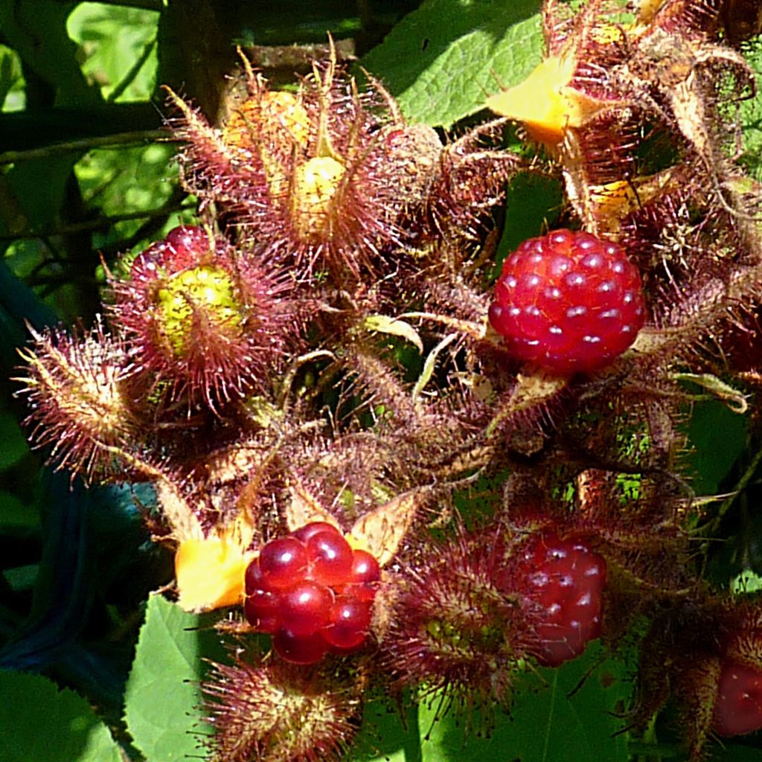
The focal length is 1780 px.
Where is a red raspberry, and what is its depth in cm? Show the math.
Pixel: (568, 302)
Edges: (490, 305), (643, 302)
Size in pixels = √((643 − 490)² + (305 − 302)²) = 153 px
Real size ≈ 1.2 cm
Depth = focal length × real size ÷ size in pixels = 1780 × 1.2 ÷ 153 = 14.0 cm
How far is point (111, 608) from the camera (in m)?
0.200
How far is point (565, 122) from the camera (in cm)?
14.7
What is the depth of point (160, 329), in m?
0.146
